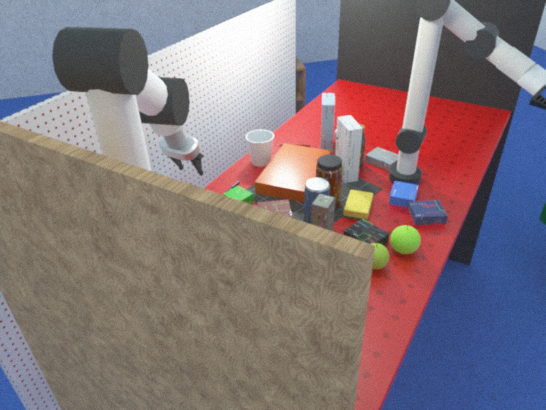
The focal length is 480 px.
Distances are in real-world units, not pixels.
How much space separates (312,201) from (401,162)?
1.152 feet

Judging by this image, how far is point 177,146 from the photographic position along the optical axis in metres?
1.132

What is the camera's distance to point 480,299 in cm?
212.8

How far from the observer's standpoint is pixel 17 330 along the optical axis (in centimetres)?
129.8

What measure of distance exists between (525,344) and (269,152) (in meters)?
1.320

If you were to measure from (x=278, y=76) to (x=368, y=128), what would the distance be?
0.579m

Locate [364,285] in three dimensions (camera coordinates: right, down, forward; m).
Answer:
(0.082, 0.072, 0.427)

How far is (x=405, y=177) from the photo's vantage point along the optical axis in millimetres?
1419

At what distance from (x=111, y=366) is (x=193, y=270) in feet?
1.385

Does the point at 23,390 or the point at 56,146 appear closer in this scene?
the point at 56,146

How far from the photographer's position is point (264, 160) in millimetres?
1547

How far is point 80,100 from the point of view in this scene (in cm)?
126.4

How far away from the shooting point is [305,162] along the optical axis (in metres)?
1.490

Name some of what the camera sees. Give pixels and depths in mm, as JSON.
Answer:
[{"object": "cup", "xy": [261, 149], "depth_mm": 1512}, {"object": "box", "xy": [289, 172], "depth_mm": 1444}]

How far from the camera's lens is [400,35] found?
75.13 inches

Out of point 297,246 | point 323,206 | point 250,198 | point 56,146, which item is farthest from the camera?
point 250,198

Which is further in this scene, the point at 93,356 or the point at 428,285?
the point at 428,285

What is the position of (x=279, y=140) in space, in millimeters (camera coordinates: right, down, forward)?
(23, -229, 1700)
